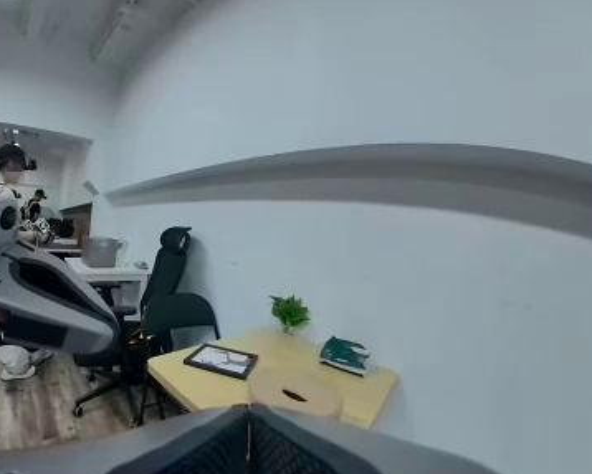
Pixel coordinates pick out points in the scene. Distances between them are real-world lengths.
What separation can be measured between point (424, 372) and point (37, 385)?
2271 mm

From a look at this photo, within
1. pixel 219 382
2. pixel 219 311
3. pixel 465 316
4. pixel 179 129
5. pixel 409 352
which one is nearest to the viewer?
pixel 219 382

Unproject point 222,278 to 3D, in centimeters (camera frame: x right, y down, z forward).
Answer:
(-41.9, 23.3, 137.7)

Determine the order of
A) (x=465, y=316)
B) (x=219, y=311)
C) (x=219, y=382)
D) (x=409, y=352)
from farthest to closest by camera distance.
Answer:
(x=219, y=311), (x=409, y=352), (x=465, y=316), (x=219, y=382)

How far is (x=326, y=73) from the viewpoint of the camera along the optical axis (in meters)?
0.983

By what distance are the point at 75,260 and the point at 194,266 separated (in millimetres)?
1403

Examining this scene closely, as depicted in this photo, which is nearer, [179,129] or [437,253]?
[437,253]

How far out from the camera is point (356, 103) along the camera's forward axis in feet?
2.932

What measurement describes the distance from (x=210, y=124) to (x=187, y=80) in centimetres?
64.6

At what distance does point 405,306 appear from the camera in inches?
33.51

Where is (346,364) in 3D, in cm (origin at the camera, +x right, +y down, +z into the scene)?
(18.2, 41.8, 77.6)

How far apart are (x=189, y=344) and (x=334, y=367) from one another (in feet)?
3.660

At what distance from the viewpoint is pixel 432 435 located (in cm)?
69.3

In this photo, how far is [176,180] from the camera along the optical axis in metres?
1.733

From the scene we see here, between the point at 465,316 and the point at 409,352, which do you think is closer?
the point at 465,316

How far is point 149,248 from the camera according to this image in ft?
6.389

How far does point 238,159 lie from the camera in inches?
46.81

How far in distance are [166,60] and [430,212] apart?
2503 millimetres

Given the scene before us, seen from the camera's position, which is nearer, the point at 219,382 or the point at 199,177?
the point at 219,382

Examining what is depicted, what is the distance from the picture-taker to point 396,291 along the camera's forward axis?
0.878m

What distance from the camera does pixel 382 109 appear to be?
836mm

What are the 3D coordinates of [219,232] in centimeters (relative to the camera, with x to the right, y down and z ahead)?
(-45.0, -3.7, 144.0)

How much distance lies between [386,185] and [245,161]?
2.092 ft
